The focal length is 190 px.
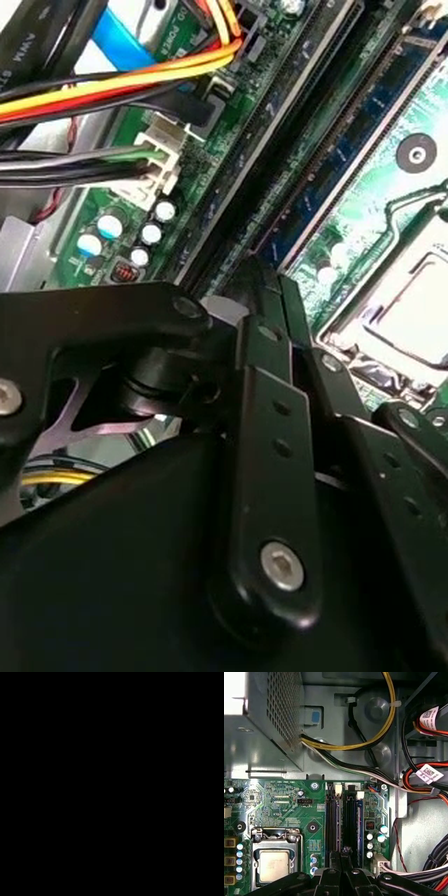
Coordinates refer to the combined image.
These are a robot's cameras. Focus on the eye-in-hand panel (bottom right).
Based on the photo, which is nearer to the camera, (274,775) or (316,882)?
(316,882)

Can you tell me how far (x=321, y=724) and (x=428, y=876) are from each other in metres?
0.18

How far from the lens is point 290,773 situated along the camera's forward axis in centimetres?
19.8

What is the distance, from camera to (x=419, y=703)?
149mm

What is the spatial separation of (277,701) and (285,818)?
129mm

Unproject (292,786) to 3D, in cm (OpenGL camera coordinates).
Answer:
(-4.6, -0.2, -19.2)

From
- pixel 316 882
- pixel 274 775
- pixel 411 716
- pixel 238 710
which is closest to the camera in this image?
pixel 238 710

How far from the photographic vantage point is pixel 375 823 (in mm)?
191

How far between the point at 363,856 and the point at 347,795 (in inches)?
2.35

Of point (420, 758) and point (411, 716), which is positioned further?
point (420, 758)

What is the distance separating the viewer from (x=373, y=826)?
190 millimetres

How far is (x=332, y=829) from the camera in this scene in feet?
0.58

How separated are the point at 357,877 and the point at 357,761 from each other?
130 millimetres

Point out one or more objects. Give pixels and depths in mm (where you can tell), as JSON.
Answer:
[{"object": "CPU socket", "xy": [273, 865], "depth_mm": 181}, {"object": "green motherboard", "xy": [287, 807], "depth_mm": 191}, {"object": "red cables", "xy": [444, 733]}]

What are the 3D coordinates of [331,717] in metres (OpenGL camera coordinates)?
(-0.006, 0.075, -0.209)

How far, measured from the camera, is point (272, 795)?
190mm

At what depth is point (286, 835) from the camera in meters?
0.19

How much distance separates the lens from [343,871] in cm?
11.5
